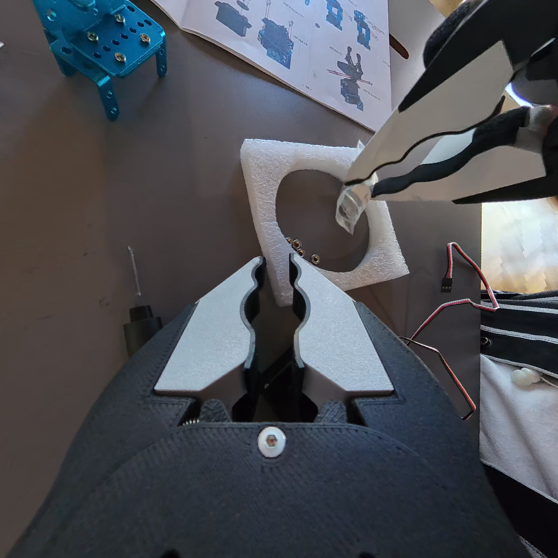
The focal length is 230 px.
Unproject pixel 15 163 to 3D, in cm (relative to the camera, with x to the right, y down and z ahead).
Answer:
(-13.2, -5.8, 11.7)

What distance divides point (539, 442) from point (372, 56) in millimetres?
390

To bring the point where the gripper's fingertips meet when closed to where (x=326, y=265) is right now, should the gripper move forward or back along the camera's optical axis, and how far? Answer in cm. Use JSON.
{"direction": "forward", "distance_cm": 2.8}

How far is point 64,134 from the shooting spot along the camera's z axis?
12.8cm

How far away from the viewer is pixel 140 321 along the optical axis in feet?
0.367

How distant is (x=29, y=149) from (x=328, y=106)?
0.222m

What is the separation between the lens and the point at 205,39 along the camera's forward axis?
0.586 feet

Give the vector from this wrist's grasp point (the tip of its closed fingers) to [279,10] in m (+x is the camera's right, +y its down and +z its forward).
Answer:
(0.001, -0.234, 0.064)

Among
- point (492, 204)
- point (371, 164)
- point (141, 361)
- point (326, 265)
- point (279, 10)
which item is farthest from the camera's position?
point (492, 204)

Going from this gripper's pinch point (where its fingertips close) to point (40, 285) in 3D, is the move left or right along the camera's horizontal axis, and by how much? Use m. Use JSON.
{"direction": "left", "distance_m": 0.113}

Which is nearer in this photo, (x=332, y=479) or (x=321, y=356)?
(x=332, y=479)

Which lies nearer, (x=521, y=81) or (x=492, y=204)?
(x=521, y=81)

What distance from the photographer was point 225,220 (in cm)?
15.6

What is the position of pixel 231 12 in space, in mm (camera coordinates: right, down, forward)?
(-39, -217, 191)

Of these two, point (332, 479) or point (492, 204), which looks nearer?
point (332, 479)

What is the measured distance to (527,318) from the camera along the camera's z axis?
0.759ft

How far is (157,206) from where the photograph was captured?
141 millimetres

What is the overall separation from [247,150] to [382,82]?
0.216 metres

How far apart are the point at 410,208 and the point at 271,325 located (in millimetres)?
190

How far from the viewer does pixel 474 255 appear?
26.5 cm

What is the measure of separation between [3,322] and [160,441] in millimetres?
112

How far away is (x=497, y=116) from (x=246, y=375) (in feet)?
0.591

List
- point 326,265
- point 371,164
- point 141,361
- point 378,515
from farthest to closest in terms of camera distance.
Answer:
1. point 326,265
2. point 371,164
3. point 141,361
4. point 378,515

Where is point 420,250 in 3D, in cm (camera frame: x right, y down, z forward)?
(13.9, -2.7, 22.9)

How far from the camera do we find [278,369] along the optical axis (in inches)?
5.60

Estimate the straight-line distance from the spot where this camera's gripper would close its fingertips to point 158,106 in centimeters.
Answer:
12.6

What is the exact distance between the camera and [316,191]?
0.192 meters
